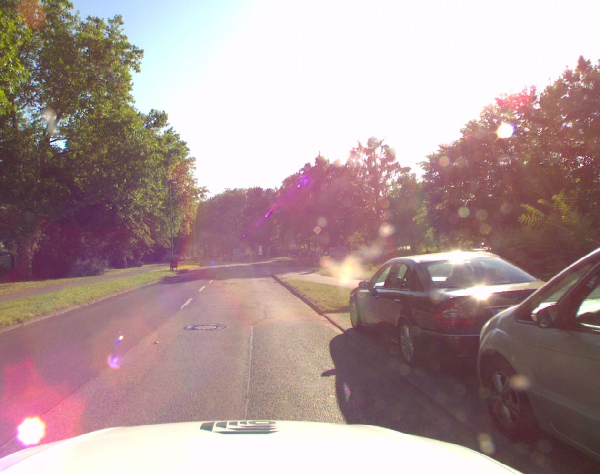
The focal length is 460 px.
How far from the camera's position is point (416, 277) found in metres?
6.45

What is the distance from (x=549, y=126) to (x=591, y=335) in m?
31.7

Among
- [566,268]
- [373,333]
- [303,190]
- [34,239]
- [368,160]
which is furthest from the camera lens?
[368,160]

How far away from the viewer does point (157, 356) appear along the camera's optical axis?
6905mm

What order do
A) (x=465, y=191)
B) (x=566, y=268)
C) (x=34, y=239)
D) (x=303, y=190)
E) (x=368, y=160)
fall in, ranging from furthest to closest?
(x=368, y=160) → (x=303, y=190) → (x=465, y=191) → (x=34, y=239) → (x=566, y=268)

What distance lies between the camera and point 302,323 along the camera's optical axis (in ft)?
32.7

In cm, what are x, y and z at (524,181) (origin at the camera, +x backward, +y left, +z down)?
(-2875, -1246, -311)

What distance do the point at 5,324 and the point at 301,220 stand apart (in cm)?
4839

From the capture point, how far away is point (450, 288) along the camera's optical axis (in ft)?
19.3

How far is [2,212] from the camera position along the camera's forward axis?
75.4ft

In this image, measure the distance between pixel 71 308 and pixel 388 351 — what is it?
11011 millimetres

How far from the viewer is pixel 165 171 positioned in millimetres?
32235

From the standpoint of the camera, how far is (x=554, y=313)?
129 inches

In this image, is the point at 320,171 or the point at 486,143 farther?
the point at 320,171

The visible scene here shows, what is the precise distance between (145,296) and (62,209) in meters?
20.2

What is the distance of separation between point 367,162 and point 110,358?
70.8 m

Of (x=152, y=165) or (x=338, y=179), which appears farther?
(x=338, y=179)

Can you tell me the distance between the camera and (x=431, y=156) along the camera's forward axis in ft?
109

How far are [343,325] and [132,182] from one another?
2394 cm

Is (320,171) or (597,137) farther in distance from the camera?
(320,171)

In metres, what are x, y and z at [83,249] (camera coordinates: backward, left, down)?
(-36.64, 18.38, 0.98)

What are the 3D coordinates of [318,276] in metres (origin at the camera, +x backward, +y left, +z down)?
(-26.89, -0.86, 2.24)

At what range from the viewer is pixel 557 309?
3.33m
